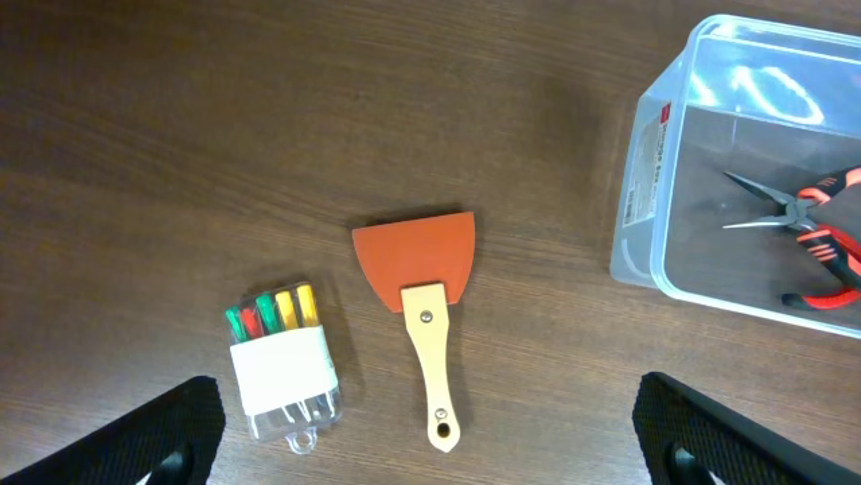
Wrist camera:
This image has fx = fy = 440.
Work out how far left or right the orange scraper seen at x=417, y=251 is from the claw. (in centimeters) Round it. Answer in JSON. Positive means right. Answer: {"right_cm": -1}
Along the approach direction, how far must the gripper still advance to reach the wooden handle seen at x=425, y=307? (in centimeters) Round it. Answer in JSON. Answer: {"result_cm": 22}
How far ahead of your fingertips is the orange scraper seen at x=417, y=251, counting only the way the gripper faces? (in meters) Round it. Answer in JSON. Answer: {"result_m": 0.24}
